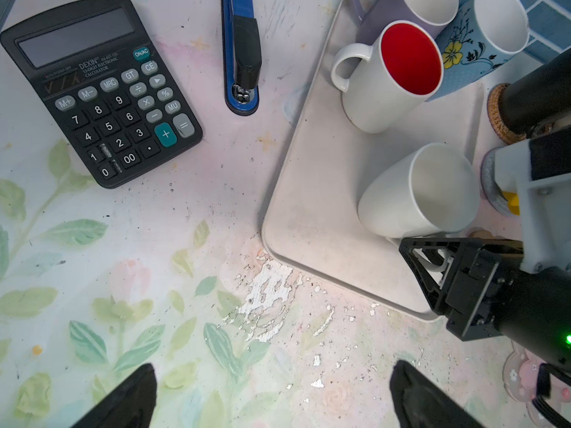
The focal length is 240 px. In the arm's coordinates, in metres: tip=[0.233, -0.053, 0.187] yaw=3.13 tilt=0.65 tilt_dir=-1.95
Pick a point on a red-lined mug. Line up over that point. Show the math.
Red-lined mug: at (384, 85)
Going straight down, the gripper lands at: (226, 305)
Offset right in the image ≈ 0.156 m
Offset up in the image ≈ 0.221 m
Image right, in the arm's axes = (cos(yaw), sin(yaw)) = (cos(3.13), sin(3.13)) = (-1.000, 0.012)
Image up, in the arm's axes = (-sin(yaw), cos(yaw)) = (-0.012, -1.000)
Move = offset right × image right + offset up × image up = 0.156 × (-1.000, 0.012) + 0.221 × (-0.012, -1.000) = (-0.159, -0.219) m
New position = tip + move = (0.233, -0.053) + (-0.159, -0.219) = (0.074, -0.272) m
Distance to move = √((-0.159)² + (-0.219)²) = 0.271 m
Already lined up (within 0.02 m)? 0.271 ≥ 0.02, so no
